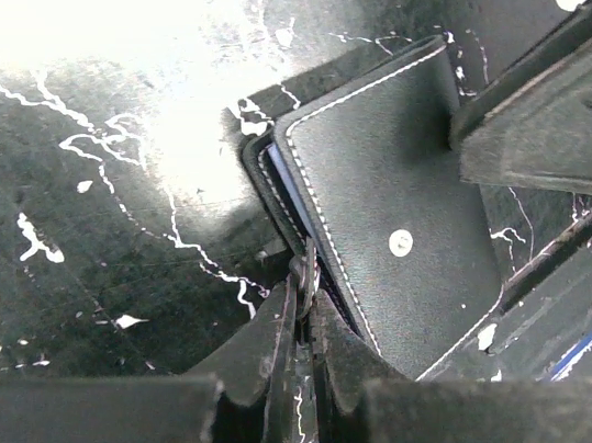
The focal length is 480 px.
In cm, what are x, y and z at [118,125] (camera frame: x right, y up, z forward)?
(-4.8, 2.6, 13.1)

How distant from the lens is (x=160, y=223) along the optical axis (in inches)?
5.59

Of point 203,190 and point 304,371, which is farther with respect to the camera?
point 304,371

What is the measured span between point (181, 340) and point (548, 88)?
0.129 meters

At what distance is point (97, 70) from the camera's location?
12.5cm

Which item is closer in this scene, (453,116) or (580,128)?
(580,128)

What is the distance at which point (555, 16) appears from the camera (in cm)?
19.4

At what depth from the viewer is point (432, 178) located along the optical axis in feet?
0.518

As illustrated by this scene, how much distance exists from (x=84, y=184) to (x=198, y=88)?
0.041 meters

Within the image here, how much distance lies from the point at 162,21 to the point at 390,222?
0.087m

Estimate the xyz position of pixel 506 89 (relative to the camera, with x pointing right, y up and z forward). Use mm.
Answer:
(66, 41, 148)

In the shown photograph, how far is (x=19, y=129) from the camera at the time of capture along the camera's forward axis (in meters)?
0.121

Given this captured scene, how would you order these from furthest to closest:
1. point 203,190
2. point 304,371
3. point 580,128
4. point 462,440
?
1. point 304,371
2. point 203,190
3. point 580,128
4. point 462,440

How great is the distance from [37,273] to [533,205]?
201 millimetres

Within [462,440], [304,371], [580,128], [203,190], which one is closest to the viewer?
[462,440]

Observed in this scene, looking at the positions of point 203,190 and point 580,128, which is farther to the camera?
point 203,190

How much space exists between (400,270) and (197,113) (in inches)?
3.16

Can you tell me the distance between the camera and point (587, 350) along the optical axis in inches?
10.68

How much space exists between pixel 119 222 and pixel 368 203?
73mm

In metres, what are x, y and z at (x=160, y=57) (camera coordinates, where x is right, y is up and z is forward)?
(-0.037, 0.044, 0.132)

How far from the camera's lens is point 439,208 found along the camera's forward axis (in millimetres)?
161

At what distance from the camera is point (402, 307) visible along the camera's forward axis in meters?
0.158

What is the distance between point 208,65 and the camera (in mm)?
138
